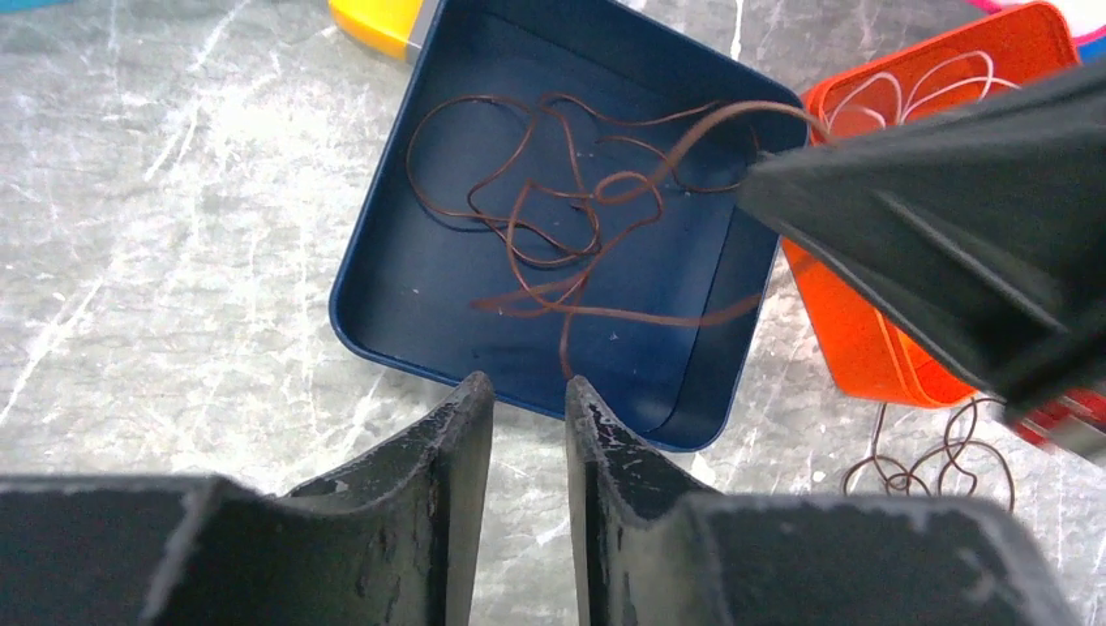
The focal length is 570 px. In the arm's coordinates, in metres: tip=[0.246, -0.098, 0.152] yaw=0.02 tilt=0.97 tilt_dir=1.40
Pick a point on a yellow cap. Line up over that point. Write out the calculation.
Yellow cap: pixel (385, 25)
Going straight down, the gripper lands at: (463, 364)
Gap right in the image ≈ -0.043 m
Gap up in the image ≈ 0.156 m
Image right, in the arm's axes = (cos(yaw), sin(yaw)) = (cos(0.02), sin(0.02)) = (1.000, 0.020)
Image up, in the arm's axes = (-sin(yaw), cos(yaw)) = (-0.020, 1.000)
Move = gap right × image right + gap up × image up = -0.043 × (1.000, 0.020) + 0.156 × (-0.020, 1.000) = (-0.046, 0.155) m
Target = tip + move = (0.246, -0.098) + (-0.046, 0.155) = (0.200, 0.057) m
Distance to move = √((-0.046)² + 0.155²) = 0.162 m
Already lined up (within 0.02 m)? 0.162 ≥ 0.02, so no
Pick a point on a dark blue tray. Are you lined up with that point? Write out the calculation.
Dark blue tray: pixel (517, 48)
Going straight down, the gripper lands at: (463, 364)
Gap right in the image ≈ 0.023 m
Gap up in the image ≈ 0.166 m
Image right, in the arm's axes = (cos(yaw), sin(yaw)) = (cos(0.02), sin(0.02)) = (1.000, 0.020)
Image up, in the arm's axes = (-sin(yaw), cos(yaw)) = (-0.020, 1.000)
Move = gap right × image right + gap up × image up = 0.023 × (1.000, 0.020) + 0.166 × (-0.020, 1.000) = (0.020, 0.166) m
Target = tip + move = (0.246, -0.098) + (0.020, 0.166) = (0.266, 0.068) m
Distance to move = √(0.020² + 0.166²) = 0.167 m
Lined up (within 0.02 m)? 0.167 ≥ 0.02, so no
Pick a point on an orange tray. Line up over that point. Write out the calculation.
Orange tray: pixel (884, 371)
Going straight down, the gripper lands at: (463, 364)
Gap right in the image ≈ 0.220 m
Gap up in the image ≈ -0.001 m
Image right, in the arm's axes = (cos(yaw), sin(yaw)) = (cos(0.02), sin(0.02)) = (1.000, 0.020)
Image up, in the arm's axes = (-sin(yaw), cos(yaw)) = (-0.020, 1.000)
Move = gap right × image right + gap up × image up = 0.220 × (1.000, 0.020) + (-0.001) × (-0.020, 1.000) = (0.220, 0.003) m
Target = tip + move = (0.246, -0.098) + (0.220, 0.003) = (0.466, -0.095) m
Distance to move = √(0.220² + 0.003²) = 0.220 m
Already lined up (within 0.02 m)? 0.220 ≥ 0.02, so no
